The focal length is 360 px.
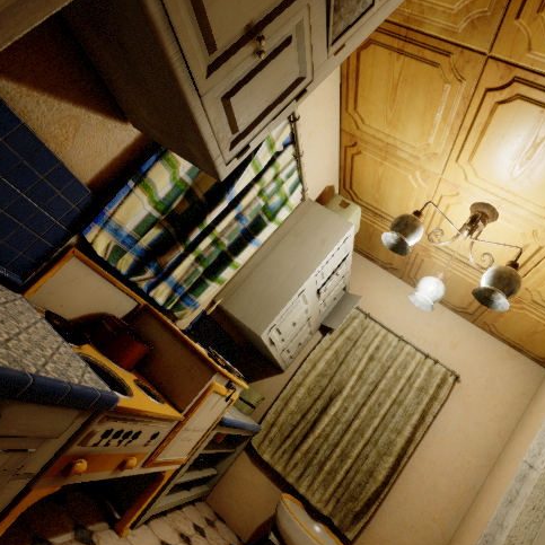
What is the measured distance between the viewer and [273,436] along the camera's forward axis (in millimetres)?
3345

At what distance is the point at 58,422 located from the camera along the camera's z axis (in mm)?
1003

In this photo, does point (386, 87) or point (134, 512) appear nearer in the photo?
point (134, 512)

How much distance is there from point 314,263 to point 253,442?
186 centimetres

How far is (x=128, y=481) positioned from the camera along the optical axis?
224 centimetres

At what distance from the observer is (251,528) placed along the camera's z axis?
123 inches

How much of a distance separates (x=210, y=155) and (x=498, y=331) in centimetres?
337

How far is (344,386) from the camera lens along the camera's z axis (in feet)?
11.0

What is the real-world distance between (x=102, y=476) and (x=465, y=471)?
3007mm

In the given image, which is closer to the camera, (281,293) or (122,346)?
(122,346)

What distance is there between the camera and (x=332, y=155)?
2.91 m

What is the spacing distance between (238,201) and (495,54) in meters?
1.44

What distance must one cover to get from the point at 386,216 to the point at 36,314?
2729mm

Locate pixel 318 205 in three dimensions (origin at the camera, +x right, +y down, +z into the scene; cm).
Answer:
(38, -53, 289)

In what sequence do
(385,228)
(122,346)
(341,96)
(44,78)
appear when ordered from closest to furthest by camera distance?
(44,78) < (122,346) < (341,96) < (385,228)

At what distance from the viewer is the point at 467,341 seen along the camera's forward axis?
3.50 meters

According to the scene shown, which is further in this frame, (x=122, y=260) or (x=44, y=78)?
(x=122, y=260)

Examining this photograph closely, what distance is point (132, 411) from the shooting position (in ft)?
4.26

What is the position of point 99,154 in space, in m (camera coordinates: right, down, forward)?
(-0.65, -0.45, 1.42)

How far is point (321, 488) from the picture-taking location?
10.1 ft

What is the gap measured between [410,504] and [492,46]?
3.33 m

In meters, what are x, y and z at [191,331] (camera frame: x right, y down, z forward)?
(-0.50, 0.37, 2.28)

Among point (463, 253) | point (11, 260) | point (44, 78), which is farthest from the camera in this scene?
point (463, 253)
